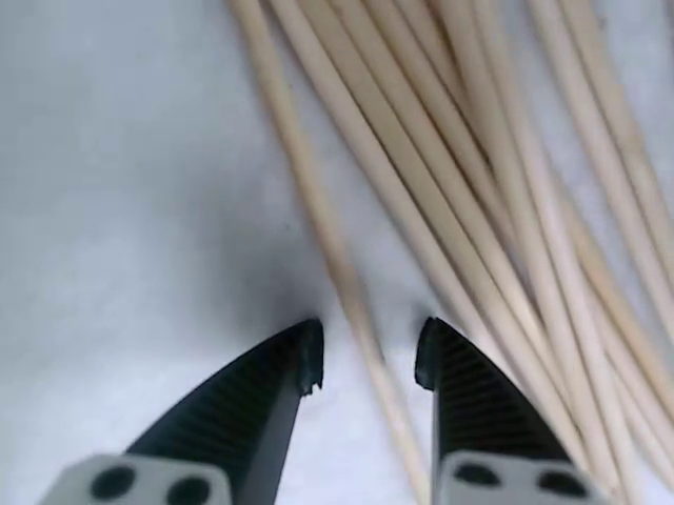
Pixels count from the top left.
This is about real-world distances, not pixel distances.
Input: The spot at pixel (582, 126) is how far from the spot at pixel (543, 184)?
Output: The vector from the spot at pixel (543, 184) to the spot at pixel (582, 126) has a length of 2.1 cm.
Input: Work out how far the spot at pixel (547, 356) is from the camera's viewpoint.
Output: In camera coordinates, the spot at pixel (547, 356) has a depth of 15.1 cm.
Input: Which is at a greater distance from the camera, the spot at pixel (137, 258) or the spot at pixel (593, 293)?
Output: Comparing the spot at pixel (137, 258) with the spot at pixel (593, 293), the object at greater depth is the spot at pixel (593, 293).
Input: What distance is the spot at pixel (582, 126) from the camera at?
Output: The image puts the spot at pixel (582, 126) at a depth of 14.1 cm.
Input: Quick one: depth of the spot at pixel (637, 271)?
Output: The distance between the lens and the spot at pixel (637, 271) is 16.2 cm.
Input: I want to know how far the spot at pixel (543, 184) is from the camera.
Output: The camera is separated from the spot at pixel (543, 184) by 14.1 cm.
Input: Please report the distance between the lens and the spot at pixel (625, 148).
Output: In this image, the depth of the spot at pixel (625, 148) is roughly 14.5 cm.
Input: If I drew a straight line from the spot at pixel (625, 148) to the spot at pixel (547, 356), how long would it be?
Output: The vector from the spot at pixel (625, 148) to the spot at pixel (547, 356) has a length of 6.8 cm.
